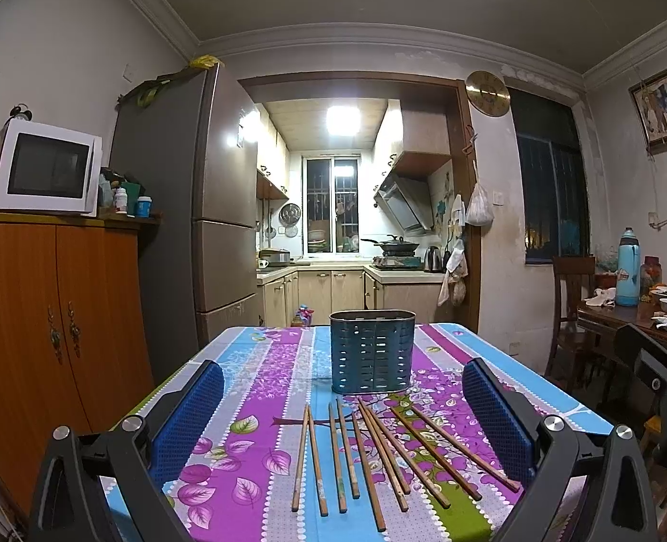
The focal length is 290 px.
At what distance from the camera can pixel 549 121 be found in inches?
65.14

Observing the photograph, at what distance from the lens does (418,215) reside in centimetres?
249.8

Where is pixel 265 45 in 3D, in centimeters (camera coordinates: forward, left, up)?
(155.2, 47.8, 155.2)

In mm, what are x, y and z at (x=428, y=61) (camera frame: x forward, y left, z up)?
(1558, -635, 1429)

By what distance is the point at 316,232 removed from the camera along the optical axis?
395.6 cm

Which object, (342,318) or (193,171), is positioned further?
(193,171)

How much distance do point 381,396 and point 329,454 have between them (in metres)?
0.182

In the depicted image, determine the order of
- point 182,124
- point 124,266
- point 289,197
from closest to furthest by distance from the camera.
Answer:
point 124,266 → point 182,124 → point 289,197

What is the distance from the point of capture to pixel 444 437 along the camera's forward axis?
0.341m

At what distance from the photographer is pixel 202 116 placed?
0.979 meters

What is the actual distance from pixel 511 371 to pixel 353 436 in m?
0.382

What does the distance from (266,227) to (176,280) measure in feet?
9.190

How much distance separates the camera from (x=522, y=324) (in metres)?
1.662

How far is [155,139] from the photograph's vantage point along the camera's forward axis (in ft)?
3.338

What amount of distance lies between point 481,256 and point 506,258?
0.630 feet

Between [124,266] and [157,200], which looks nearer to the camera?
[124,266]

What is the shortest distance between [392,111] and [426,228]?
1051mm

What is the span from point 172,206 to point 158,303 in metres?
0.392

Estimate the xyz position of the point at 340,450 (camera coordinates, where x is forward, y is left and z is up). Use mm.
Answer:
(335, -7, -234)

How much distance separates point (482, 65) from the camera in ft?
5.052

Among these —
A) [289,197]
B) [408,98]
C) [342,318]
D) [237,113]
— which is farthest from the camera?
[289,197]

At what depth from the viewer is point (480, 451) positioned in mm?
298

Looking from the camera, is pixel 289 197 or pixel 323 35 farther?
pixel 289 197
